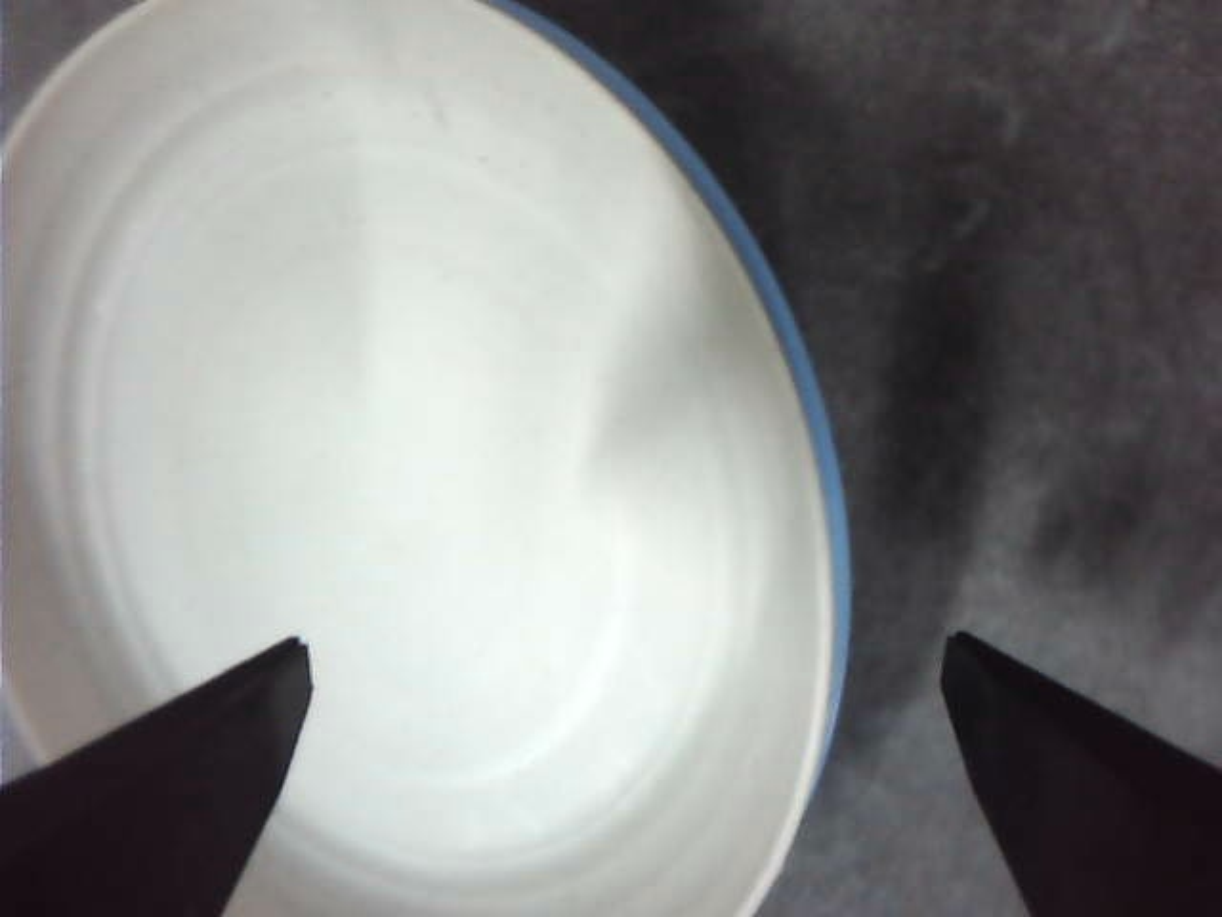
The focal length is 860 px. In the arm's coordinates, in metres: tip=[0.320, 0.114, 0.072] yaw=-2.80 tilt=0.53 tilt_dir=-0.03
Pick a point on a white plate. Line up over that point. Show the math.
White plate: pixel (405, 363)
Where the gripper would land: (721, 594)
Error right in the picture ≈ -0.072 m
Error up in the picture ≈ 0.037 m
Picture right, in the arm's axes = (cos(yaw), sin(yaw)) = (cos(-2.80), sin(-2.80)) = (-0.942, -0.335)
Picture up, in the arm's axes = (-sin(yaw), cos(yaw)) = (0.335, -0.942)
Move = error right * picture right + error up * picture up = -0.072 * (-0.942, -0.335) + 0.037 * (0.335, -0.942) = (0.080, -0.011) m
New position = tip + move = (0.320, 0.114) + (0.080, -0.011) = (0.400, 0.103) m
Distance to move = sqrt(0.080^2 + (-0.011)^2) = 0.081 m
Lined up before the move (within 0.02 m)? 0.081 >= 0.02, so no
